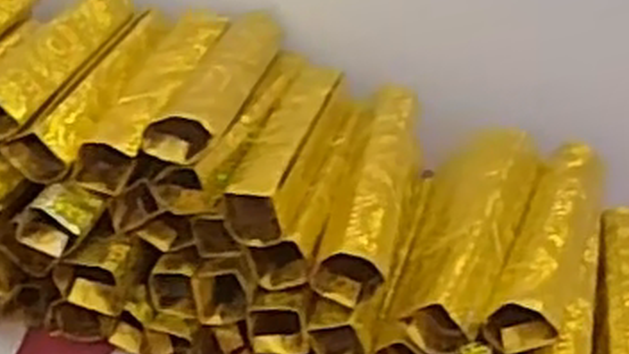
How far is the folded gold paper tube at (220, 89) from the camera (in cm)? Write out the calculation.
Edge pixels: (273, 19), (160, 161)
Physical span ≈ 7.6 cm
Apparent span = √((273 - 160)² + (161 - 19)²) = 181 px
Focal length ≈ 1000 px
Distance from the camera = focal length × physical span / apparent span = 1000 × 7.6 / 181 = 42.0 cm
